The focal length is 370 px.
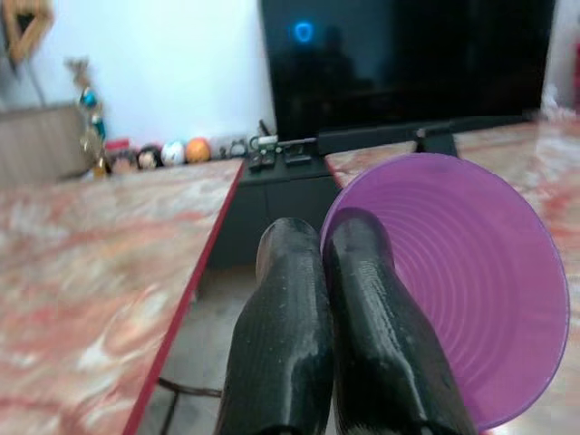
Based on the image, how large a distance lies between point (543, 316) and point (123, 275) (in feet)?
1.56

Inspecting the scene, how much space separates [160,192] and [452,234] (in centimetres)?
75.6

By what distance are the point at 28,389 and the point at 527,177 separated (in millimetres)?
695

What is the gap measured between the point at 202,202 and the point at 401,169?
626 millimetres

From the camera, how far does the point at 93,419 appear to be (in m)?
0.28

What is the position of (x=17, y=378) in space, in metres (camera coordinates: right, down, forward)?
(-0.245, 0.141, 0.329)

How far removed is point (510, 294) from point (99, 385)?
321 millimetres

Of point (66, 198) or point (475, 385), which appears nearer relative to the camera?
point (475, 385)

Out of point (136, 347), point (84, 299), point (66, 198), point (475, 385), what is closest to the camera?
point (475, 385)

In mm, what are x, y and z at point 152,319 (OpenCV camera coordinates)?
(-145, 103, 381)

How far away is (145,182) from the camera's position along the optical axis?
897 mm

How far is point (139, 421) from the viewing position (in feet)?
0.93

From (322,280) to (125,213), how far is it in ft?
2.33

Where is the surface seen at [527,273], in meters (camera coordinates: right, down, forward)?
(0.070, 0.016, 0.109)

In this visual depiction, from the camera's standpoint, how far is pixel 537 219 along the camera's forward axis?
0.345 ft

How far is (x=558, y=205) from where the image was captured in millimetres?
489

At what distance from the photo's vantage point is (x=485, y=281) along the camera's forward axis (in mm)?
122

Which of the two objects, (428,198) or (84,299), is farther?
(84,299)

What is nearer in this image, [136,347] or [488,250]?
[488,250]

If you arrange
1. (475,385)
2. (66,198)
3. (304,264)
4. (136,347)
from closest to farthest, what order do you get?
(304,264) → (475,385) → (136,347) → (66,198)

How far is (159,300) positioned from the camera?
411 millimetres

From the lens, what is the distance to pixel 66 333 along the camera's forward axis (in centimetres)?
37.8

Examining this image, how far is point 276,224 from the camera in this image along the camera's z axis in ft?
0.33
